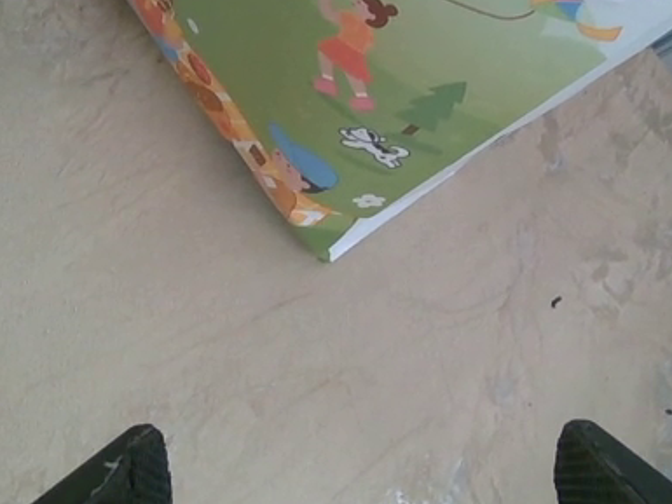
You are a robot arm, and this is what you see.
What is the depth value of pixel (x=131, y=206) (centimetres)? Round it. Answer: approximately 32cm
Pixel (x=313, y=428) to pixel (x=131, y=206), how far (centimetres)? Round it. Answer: approximately 14cm
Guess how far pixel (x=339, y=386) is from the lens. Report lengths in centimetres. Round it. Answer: approximately 34cm
